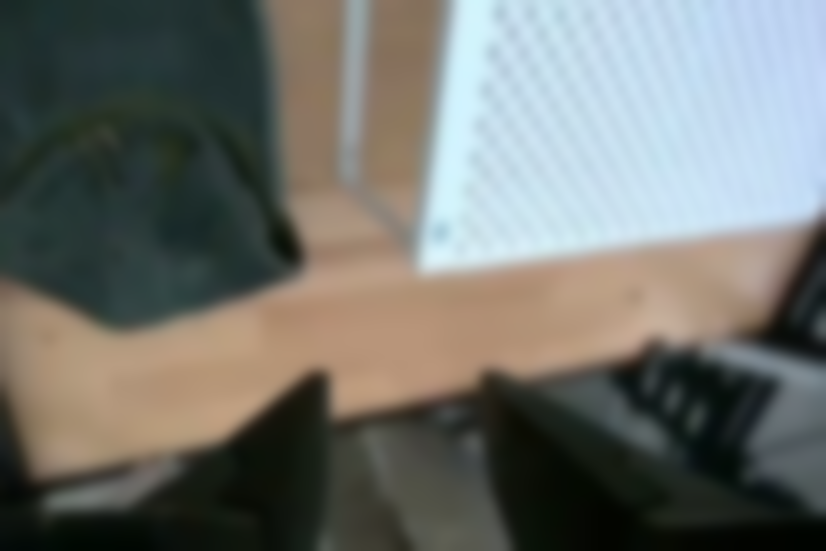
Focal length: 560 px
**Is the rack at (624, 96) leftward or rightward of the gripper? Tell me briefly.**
Confirmed: right.

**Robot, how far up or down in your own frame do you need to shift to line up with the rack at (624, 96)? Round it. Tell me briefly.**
2 in up in the wrist view.

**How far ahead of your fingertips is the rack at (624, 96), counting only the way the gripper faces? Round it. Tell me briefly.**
Still 8 in.

